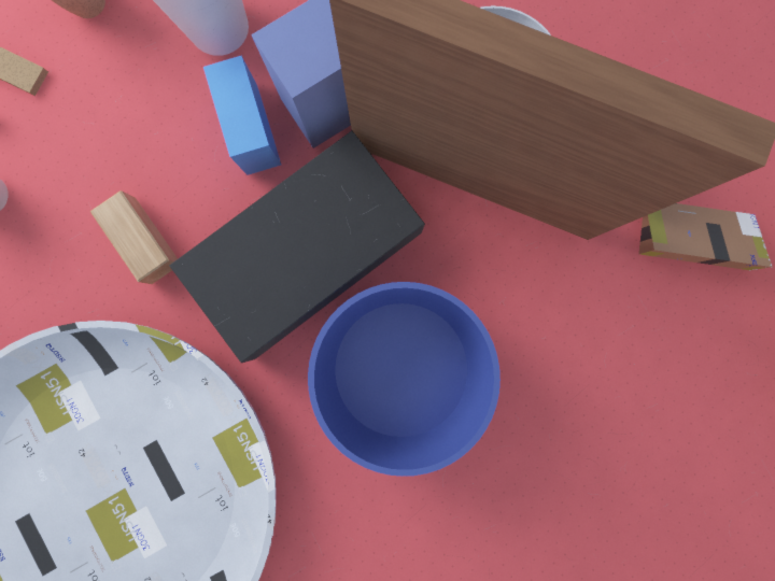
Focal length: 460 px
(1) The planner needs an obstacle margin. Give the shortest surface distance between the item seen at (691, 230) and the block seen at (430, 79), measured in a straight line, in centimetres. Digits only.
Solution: 4
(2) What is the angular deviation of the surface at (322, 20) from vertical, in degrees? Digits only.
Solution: 90
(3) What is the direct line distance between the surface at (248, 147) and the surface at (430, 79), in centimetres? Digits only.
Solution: 16
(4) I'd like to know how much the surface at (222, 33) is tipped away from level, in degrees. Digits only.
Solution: 83
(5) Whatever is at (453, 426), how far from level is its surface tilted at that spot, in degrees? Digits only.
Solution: 77
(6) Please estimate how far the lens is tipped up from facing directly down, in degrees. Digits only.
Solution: 4
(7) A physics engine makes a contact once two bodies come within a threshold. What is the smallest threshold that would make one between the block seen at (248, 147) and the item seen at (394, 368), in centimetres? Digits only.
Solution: 13
